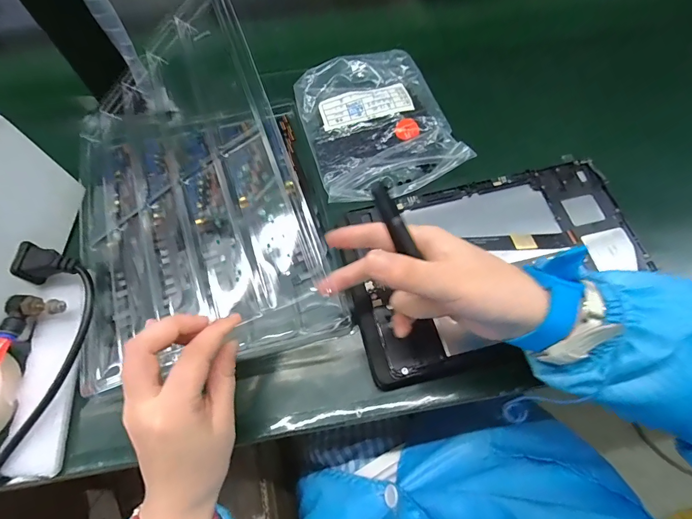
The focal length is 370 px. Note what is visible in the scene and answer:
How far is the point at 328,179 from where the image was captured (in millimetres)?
377

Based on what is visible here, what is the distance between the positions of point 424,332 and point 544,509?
0.482 ft

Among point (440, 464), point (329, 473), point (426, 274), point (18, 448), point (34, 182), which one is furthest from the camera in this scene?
point (329, 473)

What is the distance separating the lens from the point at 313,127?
15.90 inches

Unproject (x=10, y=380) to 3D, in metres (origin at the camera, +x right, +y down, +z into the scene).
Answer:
(-0.268, 0.097, 0.300)

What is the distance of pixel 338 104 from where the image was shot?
401 millimetres

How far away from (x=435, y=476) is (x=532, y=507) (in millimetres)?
119

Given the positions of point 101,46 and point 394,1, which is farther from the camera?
point 394,1

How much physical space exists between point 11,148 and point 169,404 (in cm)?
25.5

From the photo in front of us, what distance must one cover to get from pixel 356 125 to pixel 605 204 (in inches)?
9.78

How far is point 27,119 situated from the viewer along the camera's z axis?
1.793 ft

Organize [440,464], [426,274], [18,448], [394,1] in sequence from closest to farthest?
[426,274] → [18,448] → [440,464] → [394,1]

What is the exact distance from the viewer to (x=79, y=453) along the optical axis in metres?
0.290

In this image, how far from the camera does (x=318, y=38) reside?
1.785m

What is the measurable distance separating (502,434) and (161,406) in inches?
14.36

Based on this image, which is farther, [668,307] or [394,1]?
[394,1]

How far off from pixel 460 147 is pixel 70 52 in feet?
1.229

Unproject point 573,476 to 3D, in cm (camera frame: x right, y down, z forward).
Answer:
(21.8, 20.8, 36.0)

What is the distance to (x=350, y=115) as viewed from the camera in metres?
0.398

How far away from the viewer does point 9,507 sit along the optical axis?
530 millimetres

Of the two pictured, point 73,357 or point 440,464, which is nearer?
point 73,357

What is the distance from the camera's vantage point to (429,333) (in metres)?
0.291

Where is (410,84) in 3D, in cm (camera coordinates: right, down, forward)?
(7.3, -19.7, 42.0)
